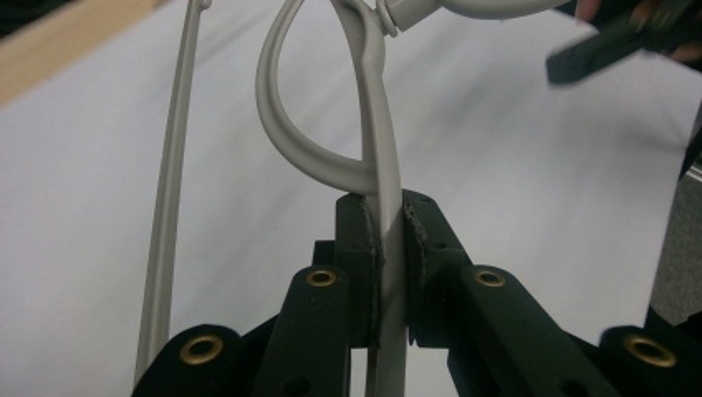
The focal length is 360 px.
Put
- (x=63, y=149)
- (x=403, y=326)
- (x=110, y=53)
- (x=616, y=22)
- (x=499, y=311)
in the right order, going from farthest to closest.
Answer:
1. (x=110, y=53)
2. (x=63, y=149)
3. (x=616, y=22)
4. (x=403, y=326)
5. (x=499, y=311)

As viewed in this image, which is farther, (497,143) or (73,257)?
(497,143)

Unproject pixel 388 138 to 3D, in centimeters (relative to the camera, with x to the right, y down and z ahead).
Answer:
(1.1, -1.9, 11.2)

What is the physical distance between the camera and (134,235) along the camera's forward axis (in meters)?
0.26

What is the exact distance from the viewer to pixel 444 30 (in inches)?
14.89

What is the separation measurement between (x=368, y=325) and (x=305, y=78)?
11.63 inches

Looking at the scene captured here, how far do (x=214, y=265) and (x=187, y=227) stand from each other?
3.7cm

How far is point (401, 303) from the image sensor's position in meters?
0.09

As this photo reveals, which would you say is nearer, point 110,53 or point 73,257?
point 73,257

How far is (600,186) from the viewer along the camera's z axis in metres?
0.30

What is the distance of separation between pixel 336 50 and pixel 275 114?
26.9cm

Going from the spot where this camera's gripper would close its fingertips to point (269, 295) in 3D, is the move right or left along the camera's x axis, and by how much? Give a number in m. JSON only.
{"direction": "left", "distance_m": 0.066}

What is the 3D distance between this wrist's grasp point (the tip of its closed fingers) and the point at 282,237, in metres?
0.16

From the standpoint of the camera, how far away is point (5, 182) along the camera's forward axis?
0.27 metres

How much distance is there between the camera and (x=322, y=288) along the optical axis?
2.70 inches

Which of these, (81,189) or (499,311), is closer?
(499,311)

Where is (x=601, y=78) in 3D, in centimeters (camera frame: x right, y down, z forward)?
(25.4, -12.2, 36.2)

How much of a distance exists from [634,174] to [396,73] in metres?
0.23

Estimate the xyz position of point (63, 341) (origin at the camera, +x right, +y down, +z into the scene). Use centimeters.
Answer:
(-17.9, 8.9, 22.2)

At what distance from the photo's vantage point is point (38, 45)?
36.1 centimetres

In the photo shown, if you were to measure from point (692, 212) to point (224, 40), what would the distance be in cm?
138.1

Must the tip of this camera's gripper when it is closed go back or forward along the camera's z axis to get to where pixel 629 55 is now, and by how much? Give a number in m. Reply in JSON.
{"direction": "forward", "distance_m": 0.071}

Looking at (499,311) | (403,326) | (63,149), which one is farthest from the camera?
(63,149)

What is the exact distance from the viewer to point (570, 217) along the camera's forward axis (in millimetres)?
290

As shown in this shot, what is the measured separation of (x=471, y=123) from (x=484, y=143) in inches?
0.91

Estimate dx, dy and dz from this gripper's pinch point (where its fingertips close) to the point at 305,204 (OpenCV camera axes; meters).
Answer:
(-0.045, -0.003, 0.163)

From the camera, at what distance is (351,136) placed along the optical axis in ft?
1.01
